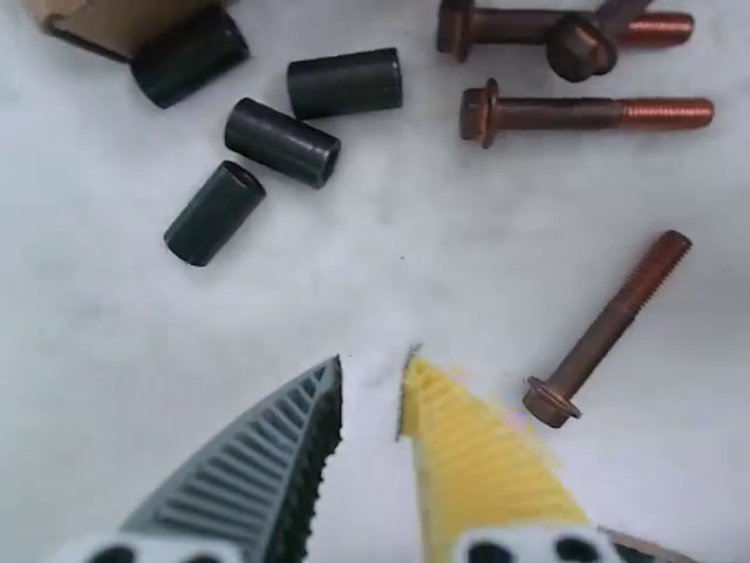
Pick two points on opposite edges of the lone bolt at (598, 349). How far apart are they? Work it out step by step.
Actual span: about 6.8 cm
Edge pixels: (536, 417), (681, 260)
Span in pixels = sqrt((681 - 536)^2 + (417 - 260)^2) = 214 px
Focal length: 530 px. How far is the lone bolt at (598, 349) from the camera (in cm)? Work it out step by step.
Distance = focal length * actual span / span in pixels = 530 * 6.8 / 214 = 16.8 cm
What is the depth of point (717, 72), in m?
0.16
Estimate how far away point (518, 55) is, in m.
0.17
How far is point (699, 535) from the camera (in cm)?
18.7
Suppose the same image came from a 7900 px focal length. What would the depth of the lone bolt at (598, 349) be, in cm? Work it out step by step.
Distance = focal length * actual span / span in pixels = 7900 * 6.8 / 214 = 251.0 cm
